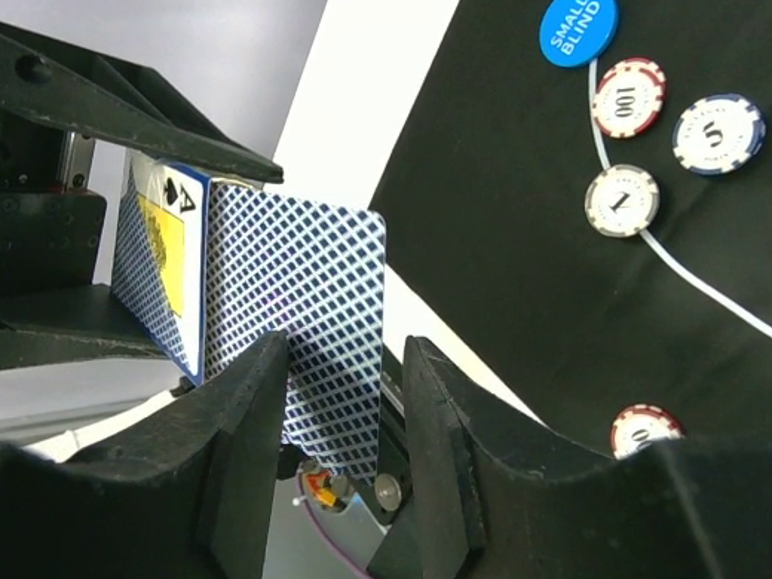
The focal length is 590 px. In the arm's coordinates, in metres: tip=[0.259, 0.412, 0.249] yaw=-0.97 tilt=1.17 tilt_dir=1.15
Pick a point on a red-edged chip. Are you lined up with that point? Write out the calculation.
Red-edged chip: pixel (643, 423)
Going straight down, the gripper lands at: (708, 321)
Offset right in the picture ~ -0.032 m
Offset up in the picture ~ -0.058 m
Picture right, in the arm's axes = (cos(yaw), sin(yaw)) = (cos(-0.97), sin(-0.97)) = (0.565, -0.825)
Picture up, in the arm's axes = (-sin(yaw), cos(yaw)) = (0.825, 0.565)
Move = offset right * picture right + offset up * picture up = -0.032 * (0.565, -0.825) + (-0.058) * (0.825, 0.565) = (-0.066, -0.006) m
Goal = tip + move = (0.259, 0.412) + (-0.066, -0.006) = (0.193, 0.406) m
Length of the move = sqrt((-0.066)**2 + (-0.006)**2) = 0.066 m
Lined up (within 0.02 m)? 0.066 >= 0.02, so no
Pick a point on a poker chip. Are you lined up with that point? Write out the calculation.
Poker chip: pixel (722, 129)
Going straight down, the gripper lands at: (708, 321)
Offset right in the picture ~ 0.014 m
Offset up in the picture ~ 0.096 m
Picture right, in the arm's axes = (cos(yaw), sin(yaw)) = (cos(-0.97), sin(-0.97)) = (0.565, -0.825)
Picture up, in the arm's axes = (-sin(yaw), cos(yaw)) = (0.825, 0.565)
Move = offset right * picture right + offset up * picture up = 0.014 * (0.565, -0.825) + 0.096 * (0.825, 0.565) = (0.087, 0.043) m
Goal = tip + move = (0.259, 0.412) + (0.087, 0.043) = (0.346, 0.455) m
Length of the move = sqrt(0.087**2 + 0.043**2) = 0.097 m
Lined up (within 0.02 m)? 0.097 >= 0.02, so no
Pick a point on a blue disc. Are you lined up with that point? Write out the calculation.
Blue disc: pixel (576, 30)
Going straight down, the gripper lands at: (708, 321)
Offset right in the picture ~ -0.067 m
Offset up in the picture ~ 0.177 m
Picture right, in the arm's axes = (cos(yaw), sin(yaw)) = (cos(-0.97), sin(-0.97)) = (0.565, -0.825)
Picture up, in the arm's axes = (-sin(yaw), cos(yaw)) = (0.825, 0.565)
Move = offset right * picture right + offset up * picture up = -0.067 * (0.565, -0.825) + 0.177 * (0.825, 0.565) = (0.108, 0.155) m
Goal = tip + move = (0.259, 0.412) + (0.108, 0.155) = (0.367, 0.567) m
Length of the move = sqrt(0.108**2 + 0.155**2) = 0.189 m
Lined up (within 0.02 m)? 0.189 >= 0.02, so no
